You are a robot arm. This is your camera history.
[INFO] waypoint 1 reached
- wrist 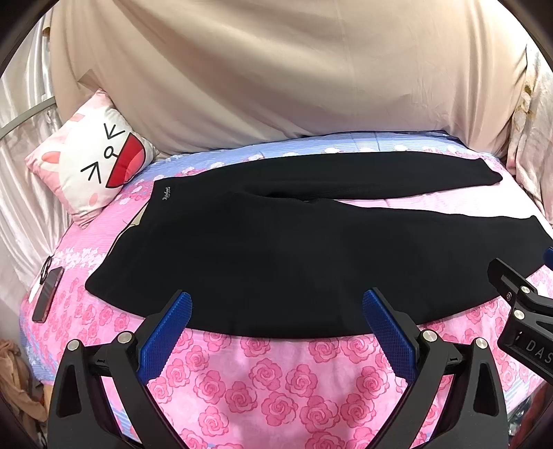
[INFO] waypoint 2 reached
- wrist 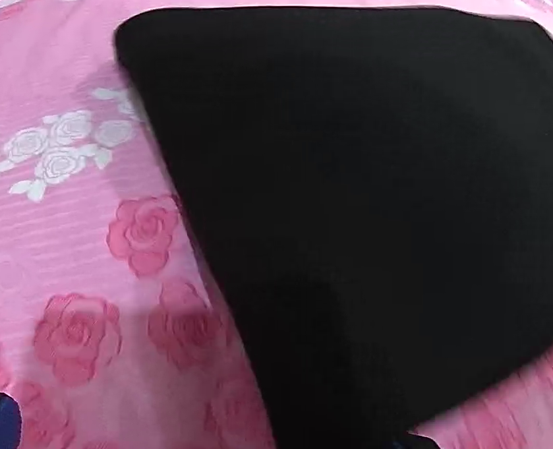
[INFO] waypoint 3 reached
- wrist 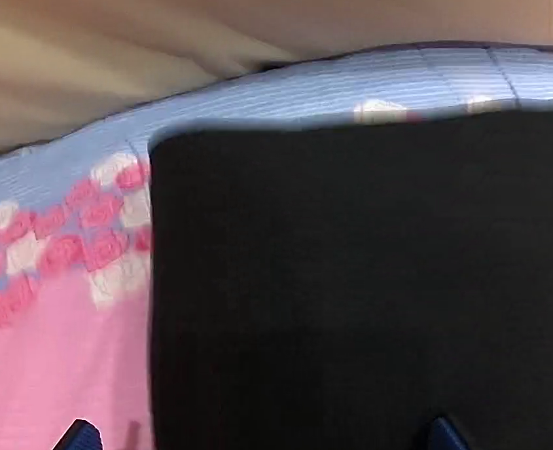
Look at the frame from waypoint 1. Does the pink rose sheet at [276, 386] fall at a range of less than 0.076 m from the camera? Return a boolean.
False
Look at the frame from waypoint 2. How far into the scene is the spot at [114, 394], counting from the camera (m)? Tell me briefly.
Depth: 0.120 m.
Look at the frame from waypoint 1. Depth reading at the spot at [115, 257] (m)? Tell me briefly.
0.283 m or so.
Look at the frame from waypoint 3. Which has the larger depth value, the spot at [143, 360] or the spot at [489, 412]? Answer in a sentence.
The spot at [143, 360] is more distant.
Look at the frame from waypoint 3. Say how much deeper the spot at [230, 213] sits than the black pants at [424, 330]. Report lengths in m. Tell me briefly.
About 0.043 m further away.
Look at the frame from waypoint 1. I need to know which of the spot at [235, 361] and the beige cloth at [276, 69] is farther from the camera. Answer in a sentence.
The beige cloth at [276, 69] sits farther back.
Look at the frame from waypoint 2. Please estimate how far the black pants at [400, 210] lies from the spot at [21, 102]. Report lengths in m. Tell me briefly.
Estimated: 0.217 m.
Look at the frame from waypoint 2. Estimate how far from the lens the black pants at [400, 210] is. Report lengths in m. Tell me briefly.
Somewhere near 0.165 m.
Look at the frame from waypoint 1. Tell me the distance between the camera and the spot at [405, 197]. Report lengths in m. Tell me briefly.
Roughly 0.340 m from the viewpoint.
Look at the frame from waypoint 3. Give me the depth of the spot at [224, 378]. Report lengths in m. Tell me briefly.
Estimated at 0.132 m.
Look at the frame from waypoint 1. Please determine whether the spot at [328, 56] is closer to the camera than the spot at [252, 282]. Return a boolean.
False
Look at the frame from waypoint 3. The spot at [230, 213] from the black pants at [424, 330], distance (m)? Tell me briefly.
Around 0.096 m.
